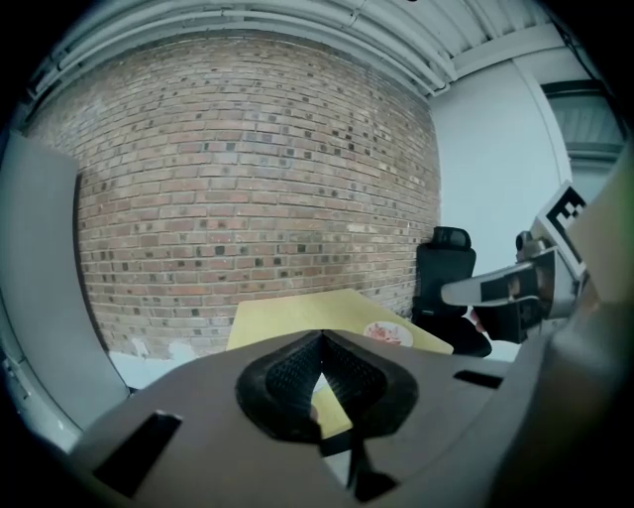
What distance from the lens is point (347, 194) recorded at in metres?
0.79

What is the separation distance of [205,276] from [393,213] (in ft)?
3.77

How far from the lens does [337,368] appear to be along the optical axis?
85 millimetres

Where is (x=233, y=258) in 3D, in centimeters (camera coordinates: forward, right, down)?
(62.4, -39.0, 1.3)

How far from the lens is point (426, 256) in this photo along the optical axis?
3.407 ft

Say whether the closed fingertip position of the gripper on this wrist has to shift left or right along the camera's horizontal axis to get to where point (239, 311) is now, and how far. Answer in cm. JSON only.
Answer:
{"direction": "left", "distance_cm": 34.6}

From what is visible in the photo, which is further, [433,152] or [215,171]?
[433,152]

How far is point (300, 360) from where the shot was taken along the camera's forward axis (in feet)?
0.25

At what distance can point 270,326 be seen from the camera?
0.48 metres

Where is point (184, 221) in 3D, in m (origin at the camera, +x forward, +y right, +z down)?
(0.515, -0.587, -0.148)

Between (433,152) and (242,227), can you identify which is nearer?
(242,227)

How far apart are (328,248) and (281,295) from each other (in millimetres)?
343

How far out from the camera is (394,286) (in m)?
1.05

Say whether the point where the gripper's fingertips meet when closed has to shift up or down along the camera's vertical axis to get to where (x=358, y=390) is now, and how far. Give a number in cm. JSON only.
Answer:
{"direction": "down", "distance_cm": 2.1}

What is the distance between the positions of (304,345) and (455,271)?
1386mm

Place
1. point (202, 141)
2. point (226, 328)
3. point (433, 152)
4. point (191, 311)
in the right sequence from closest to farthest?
point (202, 141), point (191, 311), point (226, 328), point (433, 152)

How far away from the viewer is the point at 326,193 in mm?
740

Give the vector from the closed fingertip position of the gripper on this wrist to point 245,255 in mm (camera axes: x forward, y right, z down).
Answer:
(532, -347, -54)

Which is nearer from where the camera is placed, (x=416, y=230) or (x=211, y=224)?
(x=211, y=224)

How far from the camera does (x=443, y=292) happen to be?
959mm

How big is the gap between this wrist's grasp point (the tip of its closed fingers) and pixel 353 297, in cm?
67.6

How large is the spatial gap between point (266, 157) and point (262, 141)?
0.09 meters

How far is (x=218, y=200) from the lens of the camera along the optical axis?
56.0cm

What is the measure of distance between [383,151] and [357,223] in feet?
1.82

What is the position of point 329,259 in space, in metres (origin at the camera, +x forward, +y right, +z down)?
(0.805, 0.054, 0.021)

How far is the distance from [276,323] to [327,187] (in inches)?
26.62

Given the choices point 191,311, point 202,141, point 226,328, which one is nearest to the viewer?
point 202,141
